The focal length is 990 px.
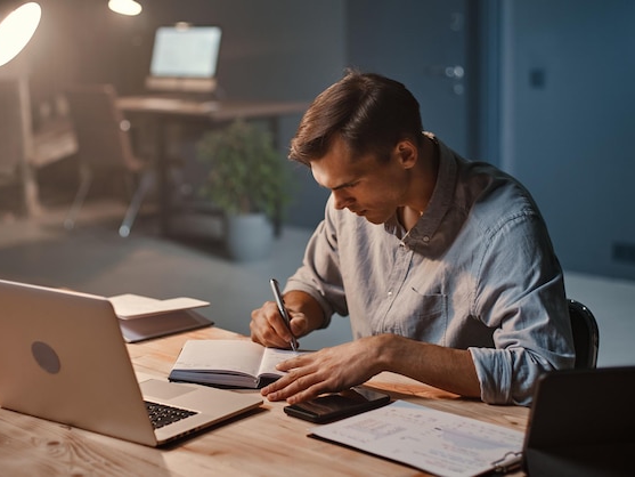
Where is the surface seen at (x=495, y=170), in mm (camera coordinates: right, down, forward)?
(362, -138, 2018)

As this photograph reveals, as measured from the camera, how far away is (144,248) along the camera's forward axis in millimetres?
6533

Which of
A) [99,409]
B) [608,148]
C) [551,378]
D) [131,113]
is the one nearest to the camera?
[551,378]

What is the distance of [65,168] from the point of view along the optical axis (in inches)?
339

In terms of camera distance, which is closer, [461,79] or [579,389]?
[579,389]

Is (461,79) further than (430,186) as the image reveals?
Yes

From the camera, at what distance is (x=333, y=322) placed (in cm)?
482

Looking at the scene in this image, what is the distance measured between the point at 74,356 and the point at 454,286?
78 cm

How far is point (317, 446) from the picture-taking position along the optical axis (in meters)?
1.49

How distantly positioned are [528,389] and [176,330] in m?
0.84

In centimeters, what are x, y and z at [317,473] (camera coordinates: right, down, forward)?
(0, 33, 139)

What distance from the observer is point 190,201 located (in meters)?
8.02

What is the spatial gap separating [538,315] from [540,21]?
4.07 meters

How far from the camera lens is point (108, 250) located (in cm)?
647

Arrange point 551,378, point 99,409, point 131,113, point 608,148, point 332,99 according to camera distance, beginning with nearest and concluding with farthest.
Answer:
point 551,378
point 99,409
point 332,99
point 608,148
point 131,113

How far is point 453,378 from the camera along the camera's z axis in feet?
5.61

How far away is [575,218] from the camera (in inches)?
218

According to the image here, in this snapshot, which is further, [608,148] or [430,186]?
[608,148]

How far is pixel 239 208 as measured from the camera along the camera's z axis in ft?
20.2

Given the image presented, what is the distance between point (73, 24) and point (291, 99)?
94.1 inches

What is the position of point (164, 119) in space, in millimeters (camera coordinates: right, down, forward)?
(-1034, -807, 6683)

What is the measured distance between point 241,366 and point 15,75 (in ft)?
21.1

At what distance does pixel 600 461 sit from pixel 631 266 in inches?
166
